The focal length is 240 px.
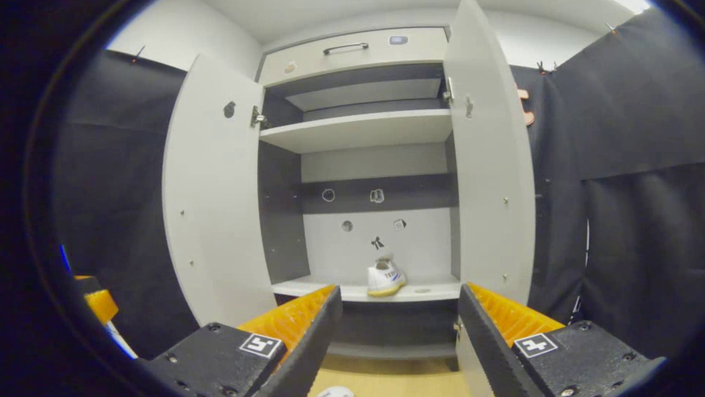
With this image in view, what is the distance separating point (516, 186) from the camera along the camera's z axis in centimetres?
18.4

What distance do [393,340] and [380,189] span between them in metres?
0.518

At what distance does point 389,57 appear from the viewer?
46.2 centimetres

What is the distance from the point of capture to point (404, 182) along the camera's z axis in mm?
699

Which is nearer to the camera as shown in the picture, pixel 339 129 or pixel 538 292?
pixel 339 129

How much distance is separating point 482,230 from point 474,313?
23.5 centimetres

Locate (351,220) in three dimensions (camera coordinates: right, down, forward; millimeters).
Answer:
(-5, 81, 743)

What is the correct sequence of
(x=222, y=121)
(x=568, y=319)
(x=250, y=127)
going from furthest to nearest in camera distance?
(x=568, y=319)
(x=250, y=127)
(x=222, y=121)

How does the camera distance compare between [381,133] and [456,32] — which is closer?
[456,32]

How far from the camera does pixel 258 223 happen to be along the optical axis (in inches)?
20.95

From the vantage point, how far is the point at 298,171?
76.5 cm

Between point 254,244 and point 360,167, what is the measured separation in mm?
417

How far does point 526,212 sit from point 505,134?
9.6 cm

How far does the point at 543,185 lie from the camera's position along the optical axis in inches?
30.30

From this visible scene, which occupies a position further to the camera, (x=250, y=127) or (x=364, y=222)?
(x=364, y=222)

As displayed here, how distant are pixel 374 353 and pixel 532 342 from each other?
1.873ft

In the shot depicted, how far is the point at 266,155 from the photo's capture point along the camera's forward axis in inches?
23.09

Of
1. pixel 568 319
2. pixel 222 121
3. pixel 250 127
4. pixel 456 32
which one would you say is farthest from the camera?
pixel 568 319

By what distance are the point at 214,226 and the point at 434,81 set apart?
0.677 meters

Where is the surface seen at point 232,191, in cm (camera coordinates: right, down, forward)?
(-26.0, -1.7, 45.1)

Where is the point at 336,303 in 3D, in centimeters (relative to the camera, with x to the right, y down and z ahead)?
(-1.3, 7.8, 14.0)

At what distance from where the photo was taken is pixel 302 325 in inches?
3.90

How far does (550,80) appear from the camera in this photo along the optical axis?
28.12 inches
